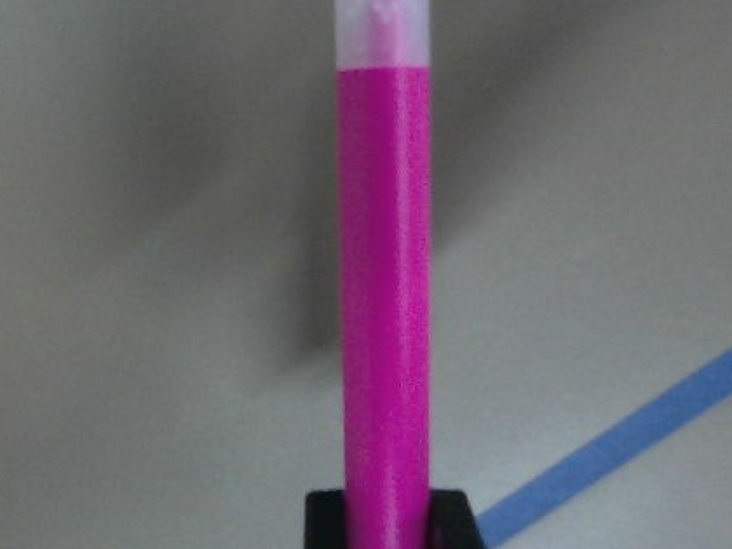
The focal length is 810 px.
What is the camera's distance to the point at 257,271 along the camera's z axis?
17.8 centimetres

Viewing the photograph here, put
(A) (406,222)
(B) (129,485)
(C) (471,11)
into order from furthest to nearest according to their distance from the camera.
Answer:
1. (B) (129,485)
2. (C) (471,11)
3. (A) (406,222)

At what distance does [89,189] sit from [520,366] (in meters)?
0.104

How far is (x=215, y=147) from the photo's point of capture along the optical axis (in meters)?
0.172

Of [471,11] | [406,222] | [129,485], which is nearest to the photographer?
[406,222]

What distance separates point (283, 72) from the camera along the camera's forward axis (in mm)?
168

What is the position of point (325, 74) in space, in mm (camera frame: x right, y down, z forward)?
(-9, -42, 169)

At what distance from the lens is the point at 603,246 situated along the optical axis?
0.594 feet

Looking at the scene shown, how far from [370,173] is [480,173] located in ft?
0.174

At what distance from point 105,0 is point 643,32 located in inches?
4.39

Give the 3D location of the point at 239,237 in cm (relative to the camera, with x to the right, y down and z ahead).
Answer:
(-2.8, -0.8, 17.7)

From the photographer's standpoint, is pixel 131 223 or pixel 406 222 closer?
pixel 406 222

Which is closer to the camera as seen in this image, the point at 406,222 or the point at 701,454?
the point at 406,222

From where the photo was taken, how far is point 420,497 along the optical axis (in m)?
0.142

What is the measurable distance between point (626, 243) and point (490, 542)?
7.8 centimetres

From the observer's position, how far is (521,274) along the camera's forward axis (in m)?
0.182

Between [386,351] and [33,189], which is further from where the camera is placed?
[33,189]

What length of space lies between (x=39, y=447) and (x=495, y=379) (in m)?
0.108

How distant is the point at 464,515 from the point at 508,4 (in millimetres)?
101

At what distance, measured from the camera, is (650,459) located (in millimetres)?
195

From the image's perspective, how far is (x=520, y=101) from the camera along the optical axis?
0.172 metres

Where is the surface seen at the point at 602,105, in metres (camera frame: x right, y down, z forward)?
(0.050, -0.036, 0.173)

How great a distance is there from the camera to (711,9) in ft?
0.553
